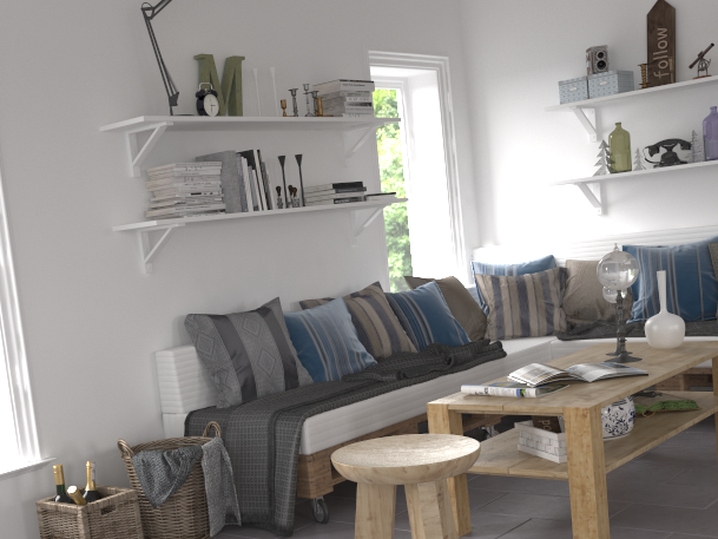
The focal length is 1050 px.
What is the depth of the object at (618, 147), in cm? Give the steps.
Opposite edges: (617, 121), (621, 172)
Actual size ~ 27.3 cm
Size in the image = sqrt((621 - 617)**2 + (172 - 121)**2) = 51 px
Depth = focal length * actual size / size in the image = 1050 * 27.3 / 51 = 562.1 cm
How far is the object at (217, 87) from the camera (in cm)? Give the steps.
Opposite edges: (204, 53), (204, 115)
Actual size ~ 28.2 cm
Size in the image = 115 - 53 = 62 px
Depth = focal length * actual size / size in the image = 1050 * 28.2 / 62 = 477.6 cm
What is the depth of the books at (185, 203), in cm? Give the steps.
Opposite edges: (148, 209), (222, 201)
Actual size ~ 32.5 cm
Size in the image = sqrt((222 - 148)**2 + (209 - 201)**2) = 74 px
Depth = focal length * actual size / size in the image = 1050 * 32.5 / 74 = 461.1 cm
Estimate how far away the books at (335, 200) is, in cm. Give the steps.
Opposite edges: (306, 200), (364, 197)
Actual size ~ 29.1 cm
Size in the image = sqrt((364 - 306)**2 + (200 - 197)**2) = 58 px
Depth = focal length * actual size / size in the image = 1050 * 29.1 / 58 = 526.8 cm
